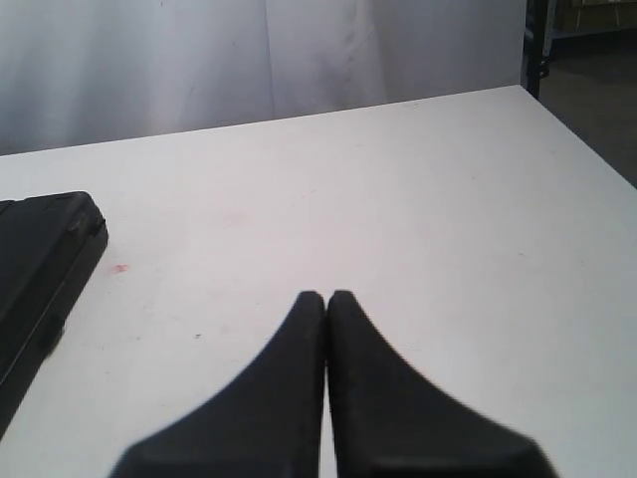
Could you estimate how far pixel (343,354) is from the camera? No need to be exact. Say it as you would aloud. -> nine centimetres
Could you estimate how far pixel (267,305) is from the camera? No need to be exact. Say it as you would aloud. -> thirty-nine centimetres
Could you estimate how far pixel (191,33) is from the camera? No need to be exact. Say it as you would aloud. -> seventy-seven centimetres
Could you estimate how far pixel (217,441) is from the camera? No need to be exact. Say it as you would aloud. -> six centimetres
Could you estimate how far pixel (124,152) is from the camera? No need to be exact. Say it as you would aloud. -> sixty-five centimetres
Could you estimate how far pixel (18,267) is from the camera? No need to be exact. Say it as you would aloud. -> thirty-seven centimetres
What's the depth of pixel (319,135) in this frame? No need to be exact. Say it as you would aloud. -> sixty-three centimetres
